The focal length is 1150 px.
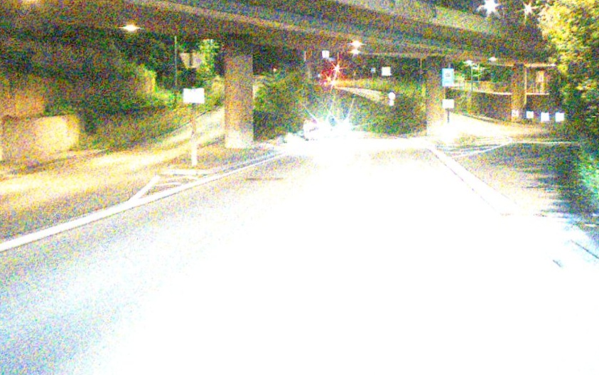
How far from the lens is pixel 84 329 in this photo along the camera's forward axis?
8951mm

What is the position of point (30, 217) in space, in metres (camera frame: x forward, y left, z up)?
(19.65, 4.41, -0.45)

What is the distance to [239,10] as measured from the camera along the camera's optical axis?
43492 mm

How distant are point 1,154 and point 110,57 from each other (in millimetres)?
33197

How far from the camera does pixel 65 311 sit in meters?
9.82

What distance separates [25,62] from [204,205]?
31913mm

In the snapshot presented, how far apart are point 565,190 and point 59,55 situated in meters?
42.6

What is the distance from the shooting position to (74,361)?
7.88 m

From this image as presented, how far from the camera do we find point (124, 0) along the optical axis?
3477 centimetres

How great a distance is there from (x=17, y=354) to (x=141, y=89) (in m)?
71.7

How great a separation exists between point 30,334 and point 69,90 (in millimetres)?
53156

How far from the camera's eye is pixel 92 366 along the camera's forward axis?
765 centimetres

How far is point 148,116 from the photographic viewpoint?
73331 millimetres

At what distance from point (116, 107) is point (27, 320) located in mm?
54867

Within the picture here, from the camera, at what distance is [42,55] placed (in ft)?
199

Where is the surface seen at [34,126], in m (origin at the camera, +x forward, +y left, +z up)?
(46.95, 10.42, 2.34)

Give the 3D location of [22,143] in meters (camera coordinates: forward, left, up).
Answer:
(45.43, 10.53, 1.63)

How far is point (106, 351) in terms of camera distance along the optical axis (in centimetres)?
811
